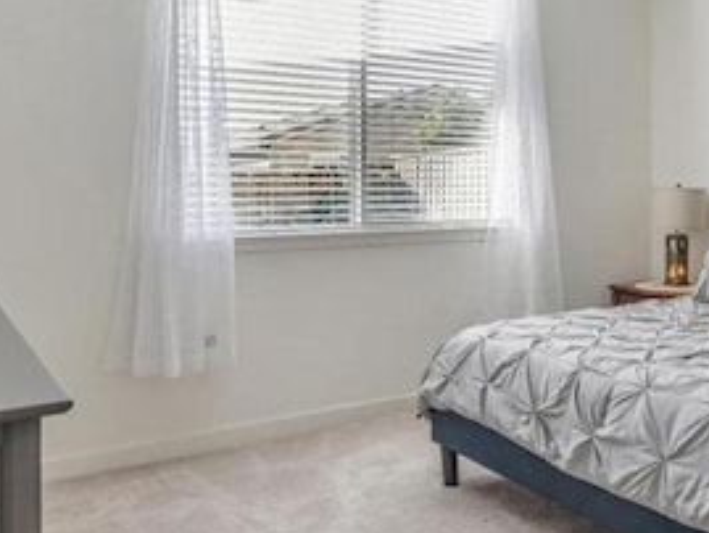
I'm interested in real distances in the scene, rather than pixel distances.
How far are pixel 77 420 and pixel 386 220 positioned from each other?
1.60 m

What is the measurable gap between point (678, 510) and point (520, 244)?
2412 mm

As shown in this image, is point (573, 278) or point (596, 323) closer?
point (596, 323)

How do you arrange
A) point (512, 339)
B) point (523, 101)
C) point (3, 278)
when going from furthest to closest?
point (523, 101), point (3, 278), point (512, 339)

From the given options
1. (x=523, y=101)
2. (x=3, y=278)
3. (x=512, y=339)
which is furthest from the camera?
(x=523, y=101)

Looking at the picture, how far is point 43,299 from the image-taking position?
11.3ft

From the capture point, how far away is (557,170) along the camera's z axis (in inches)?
178

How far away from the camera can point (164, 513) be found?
10.2ft

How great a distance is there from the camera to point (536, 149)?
13.9ft

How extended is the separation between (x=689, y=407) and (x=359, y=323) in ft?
7.44

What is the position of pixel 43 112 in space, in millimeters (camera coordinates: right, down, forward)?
(-1165, -611, 3414)

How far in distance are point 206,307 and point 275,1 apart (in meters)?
1.42

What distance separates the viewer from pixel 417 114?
412 centimetres

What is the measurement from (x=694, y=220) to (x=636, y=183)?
0.66 meters

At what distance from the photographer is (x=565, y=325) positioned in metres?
2.94

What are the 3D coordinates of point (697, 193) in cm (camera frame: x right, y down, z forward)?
(193, -40, 418)

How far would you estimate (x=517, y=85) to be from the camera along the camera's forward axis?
4.16 m

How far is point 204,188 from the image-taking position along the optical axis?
3538 millimetres

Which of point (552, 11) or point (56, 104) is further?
point (552, 11)

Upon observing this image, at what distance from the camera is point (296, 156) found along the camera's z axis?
3.87 meters

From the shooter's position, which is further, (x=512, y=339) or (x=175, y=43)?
(x=175, y=43)

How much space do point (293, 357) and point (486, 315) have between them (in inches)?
41.4

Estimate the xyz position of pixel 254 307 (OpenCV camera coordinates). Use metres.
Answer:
(-0.42, 0.18, 3.83)
